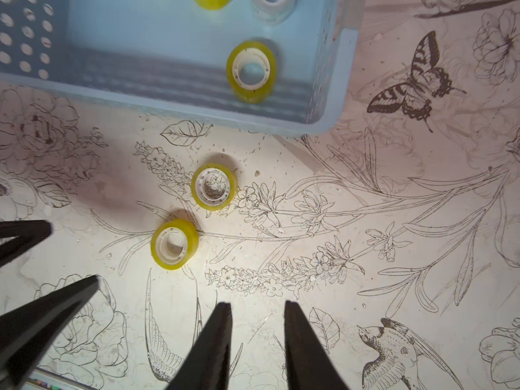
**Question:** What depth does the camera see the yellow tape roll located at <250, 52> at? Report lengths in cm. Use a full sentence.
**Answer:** From where the picture was taken, the yellow tape roll located at <250, 52> is about 20.8 centimeters away.

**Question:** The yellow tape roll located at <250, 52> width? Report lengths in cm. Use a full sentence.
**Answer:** The yellow tape roll located at <250, 52> is roughly 4.7 centimeters across.

